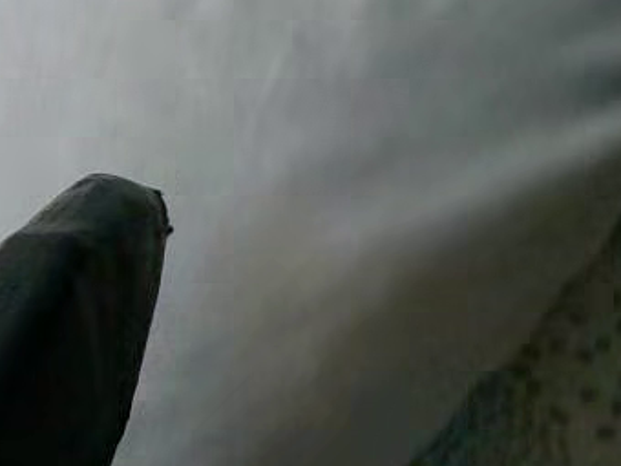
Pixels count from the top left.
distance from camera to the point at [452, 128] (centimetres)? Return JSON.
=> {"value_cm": 17.3}
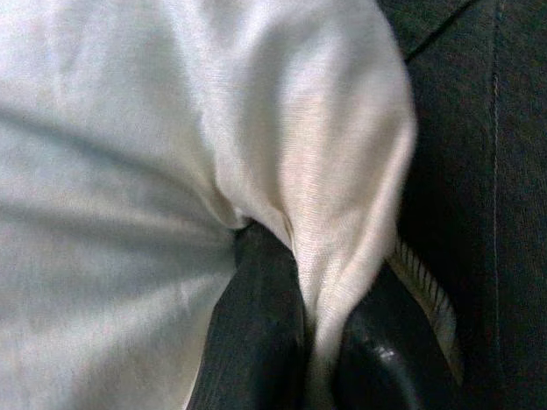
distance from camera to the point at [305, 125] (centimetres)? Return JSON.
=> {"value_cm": 6.7}
